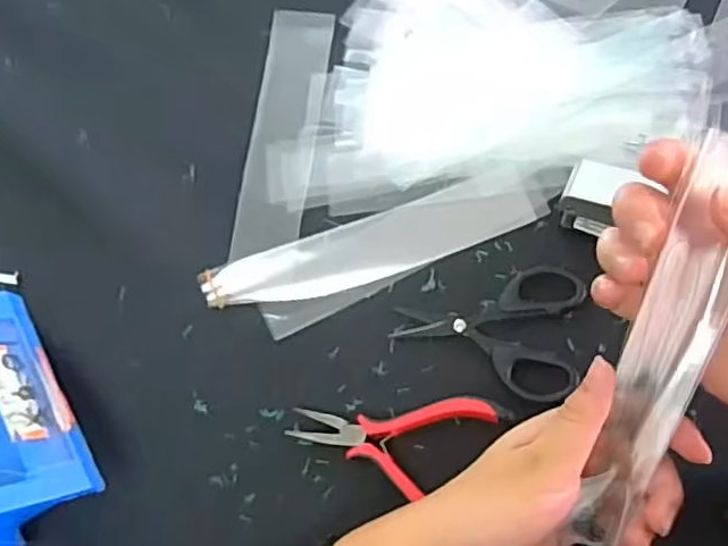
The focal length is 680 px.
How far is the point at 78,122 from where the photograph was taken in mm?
509

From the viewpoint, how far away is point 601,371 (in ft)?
0.95

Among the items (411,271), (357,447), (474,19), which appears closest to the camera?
(357,447)

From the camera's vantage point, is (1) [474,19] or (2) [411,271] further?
(1) [474,19]

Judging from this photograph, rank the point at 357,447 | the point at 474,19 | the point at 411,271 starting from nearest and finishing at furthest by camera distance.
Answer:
1. the point at 357,447
2. the point at 411,271
3. the point at 474,19

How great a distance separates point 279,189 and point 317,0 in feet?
0.46

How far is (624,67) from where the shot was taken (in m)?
0.44

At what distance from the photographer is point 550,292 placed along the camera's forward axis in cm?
39.2

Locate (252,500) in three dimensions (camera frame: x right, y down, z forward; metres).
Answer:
(-0.060, 0.129, 0.389)

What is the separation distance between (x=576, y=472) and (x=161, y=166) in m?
0.33

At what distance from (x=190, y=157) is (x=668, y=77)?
30.5 centimetres

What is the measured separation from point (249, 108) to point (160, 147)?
6.1 centimetres

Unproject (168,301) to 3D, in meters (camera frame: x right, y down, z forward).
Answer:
(-0.111, 0.021, 0.444)

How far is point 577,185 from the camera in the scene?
15.26 inches

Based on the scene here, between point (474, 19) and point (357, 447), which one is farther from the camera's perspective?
point (474, 19)

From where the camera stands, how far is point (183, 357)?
0.43 m

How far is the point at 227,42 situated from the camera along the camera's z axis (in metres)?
0.51

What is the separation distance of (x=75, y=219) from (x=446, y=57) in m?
0.26

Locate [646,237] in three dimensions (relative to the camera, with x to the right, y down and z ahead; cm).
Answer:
(11.0, -1.4, 25.6)

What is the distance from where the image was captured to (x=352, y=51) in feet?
1.60

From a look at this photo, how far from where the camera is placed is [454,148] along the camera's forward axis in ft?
1.46

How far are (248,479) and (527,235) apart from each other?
0.22 m

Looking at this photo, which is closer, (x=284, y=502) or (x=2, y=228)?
(x=284, y=502)
